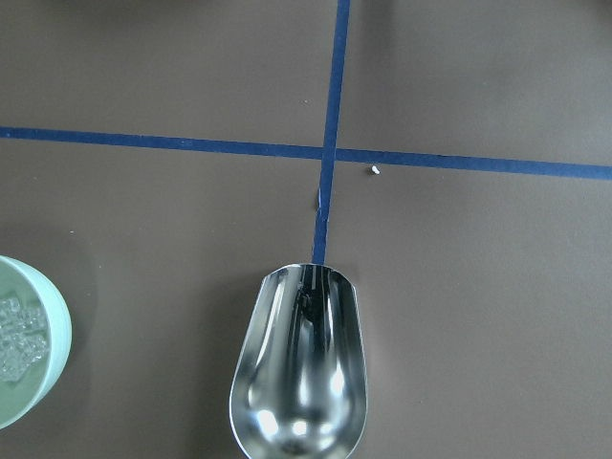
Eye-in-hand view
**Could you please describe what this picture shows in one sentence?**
A shiny metal scoop is held over a grey-brown surface marked with crossing blue lines, with a pale green round container of clear, ice-like pieces partly visible at the left edge.

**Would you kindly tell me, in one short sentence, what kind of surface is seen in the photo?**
It is a plain, flat, grey-brown surface.

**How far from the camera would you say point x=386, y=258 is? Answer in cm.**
Approx. 34.8 centimeters.

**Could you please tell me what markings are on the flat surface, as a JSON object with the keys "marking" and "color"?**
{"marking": "two straight lines that cross each other", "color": "blue"}

